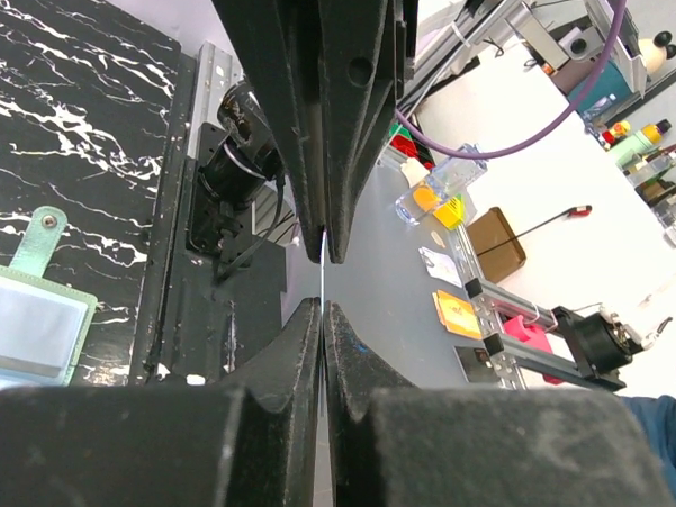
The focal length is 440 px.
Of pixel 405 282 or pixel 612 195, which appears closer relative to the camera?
pixel 405 282

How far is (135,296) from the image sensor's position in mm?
359

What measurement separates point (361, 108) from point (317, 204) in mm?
42

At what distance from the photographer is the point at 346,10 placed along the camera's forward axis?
5.14 inches

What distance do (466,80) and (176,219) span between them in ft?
10.676

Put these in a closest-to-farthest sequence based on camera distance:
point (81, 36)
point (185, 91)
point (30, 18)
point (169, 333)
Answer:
point (169, 333) < point (30, 18) < point (81, 36) < point (185, 91)

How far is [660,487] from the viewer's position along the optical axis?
0.030m

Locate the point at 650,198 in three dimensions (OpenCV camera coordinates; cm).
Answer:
(153.6, -27.0, 217.9)

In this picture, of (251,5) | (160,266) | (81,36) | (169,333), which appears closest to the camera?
(251,5)

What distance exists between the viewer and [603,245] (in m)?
2.222

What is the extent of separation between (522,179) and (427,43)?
221.4 centimetres

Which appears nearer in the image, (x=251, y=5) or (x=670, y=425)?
(x=251, y=5)

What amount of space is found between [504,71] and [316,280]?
9.936 ft

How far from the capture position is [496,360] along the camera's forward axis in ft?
2.278

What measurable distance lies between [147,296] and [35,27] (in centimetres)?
32.7

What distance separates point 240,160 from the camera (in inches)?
17.20

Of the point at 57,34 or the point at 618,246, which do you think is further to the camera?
the point at 618,246

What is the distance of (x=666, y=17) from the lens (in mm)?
2453

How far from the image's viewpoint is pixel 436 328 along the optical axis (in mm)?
634

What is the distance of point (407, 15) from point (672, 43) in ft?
10.083

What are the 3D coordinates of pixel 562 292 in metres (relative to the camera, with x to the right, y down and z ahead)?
(1.165, 0.204, 2.294)

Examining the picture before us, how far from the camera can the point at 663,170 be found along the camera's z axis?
222.0cm

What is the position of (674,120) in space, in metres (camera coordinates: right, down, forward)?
(1.822, -0.719, 2.408)
